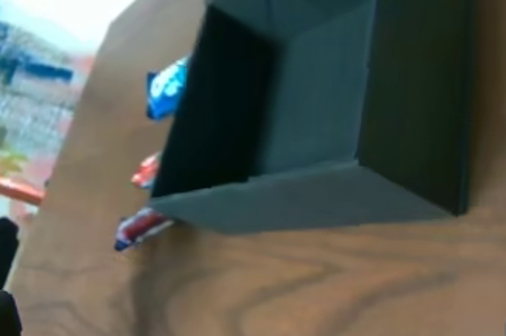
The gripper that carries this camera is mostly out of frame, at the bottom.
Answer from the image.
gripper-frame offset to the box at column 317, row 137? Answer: You'd move 0.042 m right, 0.073 m down and 0.257 m forward.
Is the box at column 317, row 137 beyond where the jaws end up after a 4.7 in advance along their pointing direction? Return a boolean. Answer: true
